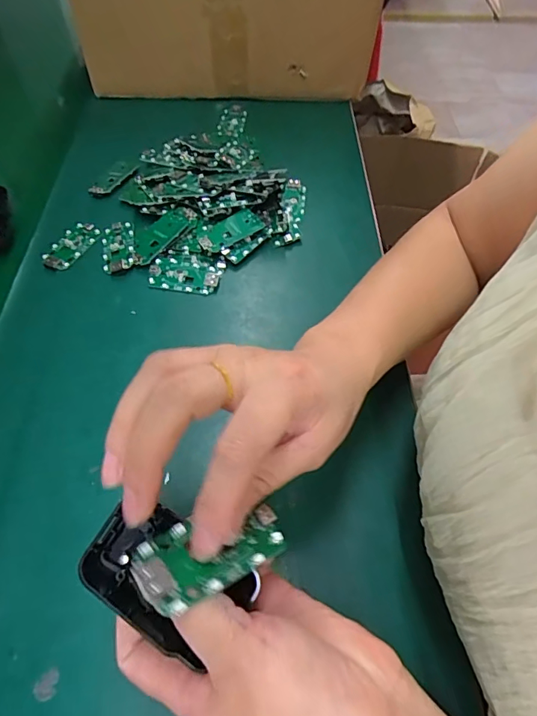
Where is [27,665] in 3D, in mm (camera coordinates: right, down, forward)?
(-136, 173, 253)

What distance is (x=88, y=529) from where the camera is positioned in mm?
295

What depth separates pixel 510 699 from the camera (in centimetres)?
17.1

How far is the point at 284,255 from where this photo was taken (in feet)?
1.45

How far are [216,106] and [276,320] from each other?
0.36 meters

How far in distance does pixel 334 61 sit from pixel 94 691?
0.67 m

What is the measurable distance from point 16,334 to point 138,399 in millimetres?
256

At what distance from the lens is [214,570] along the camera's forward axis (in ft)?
0.58

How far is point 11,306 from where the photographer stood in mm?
389

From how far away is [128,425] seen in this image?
17.0 cm

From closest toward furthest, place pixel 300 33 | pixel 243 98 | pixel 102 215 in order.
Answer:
pixel 102 215
pixel 300 33
pixel 243 98

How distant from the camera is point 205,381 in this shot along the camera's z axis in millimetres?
175

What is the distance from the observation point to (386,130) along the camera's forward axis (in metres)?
1.54

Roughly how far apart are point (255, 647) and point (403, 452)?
0.691 ft

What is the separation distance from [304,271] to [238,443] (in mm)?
293

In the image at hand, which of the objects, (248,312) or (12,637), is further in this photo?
(248,312)

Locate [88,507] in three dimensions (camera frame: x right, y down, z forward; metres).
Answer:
(-0.122, 0.101, 0.302)

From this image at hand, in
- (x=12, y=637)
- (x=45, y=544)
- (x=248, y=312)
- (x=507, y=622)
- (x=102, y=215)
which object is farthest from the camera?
(x=102, y=215)

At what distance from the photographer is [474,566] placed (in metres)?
0.18

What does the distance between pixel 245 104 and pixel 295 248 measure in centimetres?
26.6

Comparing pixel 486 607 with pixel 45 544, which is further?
pixel 45 544

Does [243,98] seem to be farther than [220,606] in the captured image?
Yes

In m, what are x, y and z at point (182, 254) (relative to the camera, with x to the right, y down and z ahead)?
(-0.083, -0.100, 0.430)
